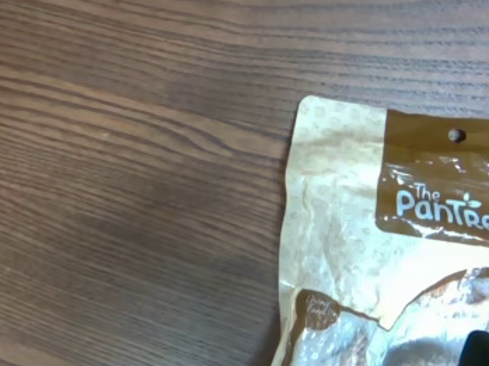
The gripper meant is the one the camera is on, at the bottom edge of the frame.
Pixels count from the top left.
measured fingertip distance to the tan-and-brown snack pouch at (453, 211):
16.2 centimetres
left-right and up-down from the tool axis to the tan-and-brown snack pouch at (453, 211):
11.2 centimetres to the right, 2.6 centimetres down
